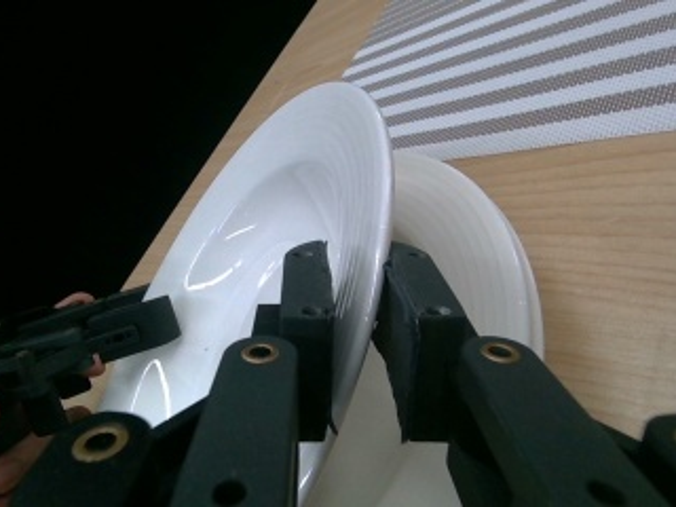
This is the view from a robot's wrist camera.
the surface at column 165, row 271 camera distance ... 25.3 cm
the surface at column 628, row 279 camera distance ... 15.6 cm
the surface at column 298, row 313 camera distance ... 7.8 cm
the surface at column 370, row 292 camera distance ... 9.2 cm
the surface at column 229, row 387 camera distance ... 6.4 cm
